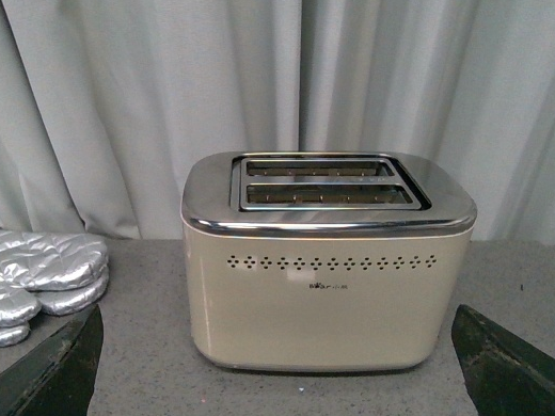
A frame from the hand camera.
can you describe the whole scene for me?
a cream toaster with a shiny metal top sits on a speckled grey surface, with pale curtains hanging behind it. there's some crumpled silver material at the left edge, and two dark gripper fingers poke in from the lower corners.
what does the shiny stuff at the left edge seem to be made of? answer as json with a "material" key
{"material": "silver foil or foil-like fabric"}
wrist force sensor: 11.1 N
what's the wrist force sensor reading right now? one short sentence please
the wrist force sensor reads 11.1 N.
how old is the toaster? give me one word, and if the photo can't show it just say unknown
unknown
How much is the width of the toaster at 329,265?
233 millimetres
